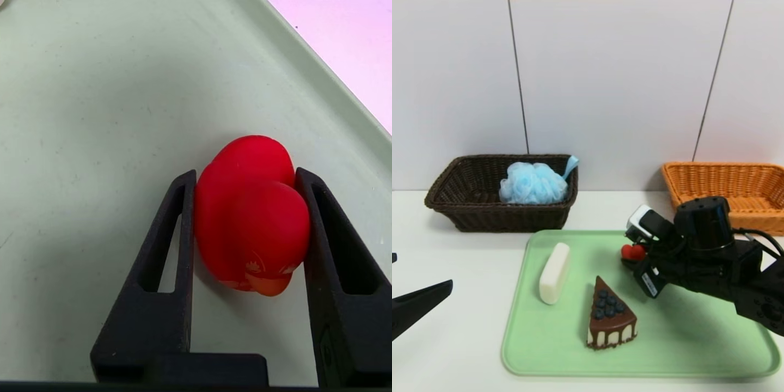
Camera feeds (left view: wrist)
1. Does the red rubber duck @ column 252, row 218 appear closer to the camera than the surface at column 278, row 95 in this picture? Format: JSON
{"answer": true}
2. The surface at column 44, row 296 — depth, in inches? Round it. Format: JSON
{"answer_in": 5}
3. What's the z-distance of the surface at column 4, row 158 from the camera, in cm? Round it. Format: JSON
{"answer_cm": 12}
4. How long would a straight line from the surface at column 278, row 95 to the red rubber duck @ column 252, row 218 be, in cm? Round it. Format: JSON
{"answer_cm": 9}
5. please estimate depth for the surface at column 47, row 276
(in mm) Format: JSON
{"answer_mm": 117}
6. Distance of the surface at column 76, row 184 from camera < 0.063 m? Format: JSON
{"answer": false}
